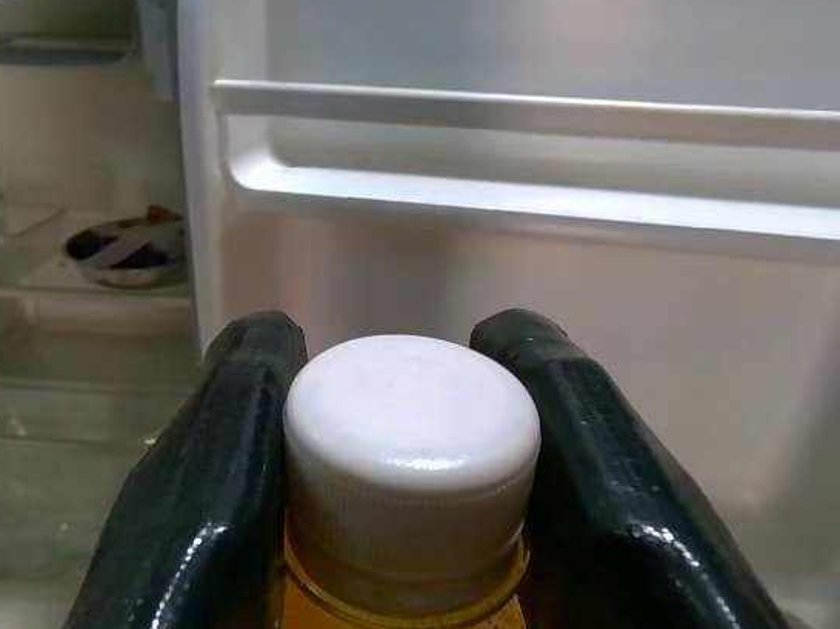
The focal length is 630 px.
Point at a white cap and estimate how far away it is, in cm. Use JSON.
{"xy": [414, 432], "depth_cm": 6.4}
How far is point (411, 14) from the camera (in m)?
0.281
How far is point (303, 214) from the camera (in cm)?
28.9
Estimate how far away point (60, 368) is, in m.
0.840
